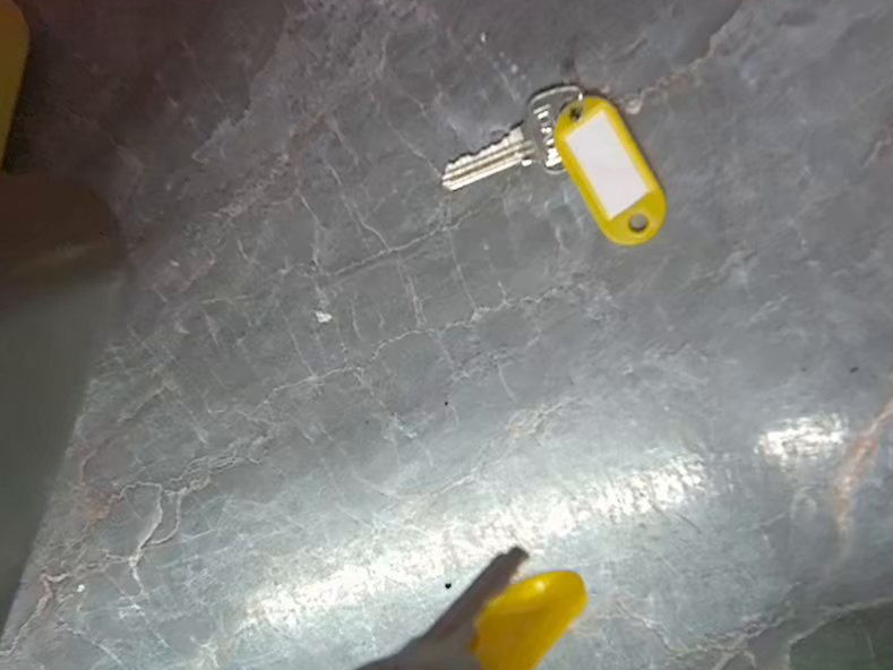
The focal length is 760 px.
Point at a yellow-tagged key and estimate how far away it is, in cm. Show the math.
Position in the image: (598, 151)
Edges: (570, 103), (648, 239)
Span in the image = √((648 - 570)² + (239 - 103)²) = 157 px
Actual span ≈ 4.9 cm
Depth = focal length · actual span / span in the image = 760 · 4.9 / 157 = 23.7 cm
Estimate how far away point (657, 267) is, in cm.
25.9
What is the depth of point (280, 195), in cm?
28.3
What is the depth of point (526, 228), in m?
0.266
